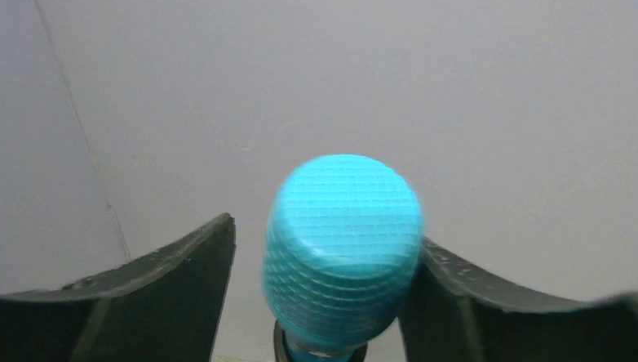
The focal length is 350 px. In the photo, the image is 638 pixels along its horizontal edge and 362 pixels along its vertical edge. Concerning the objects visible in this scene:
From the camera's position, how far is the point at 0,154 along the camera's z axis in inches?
8.95

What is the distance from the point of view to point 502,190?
0.962 ft

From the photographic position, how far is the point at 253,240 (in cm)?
36.1

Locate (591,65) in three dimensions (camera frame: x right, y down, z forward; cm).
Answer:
(18.4, -7.8, 23.2)

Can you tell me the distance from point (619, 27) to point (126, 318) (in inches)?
11.77

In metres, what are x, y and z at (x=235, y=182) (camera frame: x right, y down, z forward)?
(-0.076, 0.001, 0.321)

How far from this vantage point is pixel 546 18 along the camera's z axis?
219 millimetres

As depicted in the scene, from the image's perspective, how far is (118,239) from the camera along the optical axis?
372mm

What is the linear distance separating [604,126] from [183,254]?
29.8 centimetres

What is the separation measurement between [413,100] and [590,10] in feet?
0.39

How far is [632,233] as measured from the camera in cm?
30.3

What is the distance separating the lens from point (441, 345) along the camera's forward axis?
0.261 ft

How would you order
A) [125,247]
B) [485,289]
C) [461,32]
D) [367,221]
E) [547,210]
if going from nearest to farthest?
[485,289]
[367,221]
[461,32]
[547,210]
[125,247]

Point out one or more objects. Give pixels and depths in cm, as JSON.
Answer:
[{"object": "blue microphone", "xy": [343, 244], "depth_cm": 9.0}]

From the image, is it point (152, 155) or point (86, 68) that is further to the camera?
point (152, 155)

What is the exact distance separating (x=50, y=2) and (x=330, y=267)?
0.938 ft

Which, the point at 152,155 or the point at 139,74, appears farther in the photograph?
the point at 152,155

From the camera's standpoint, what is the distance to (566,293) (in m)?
0.35
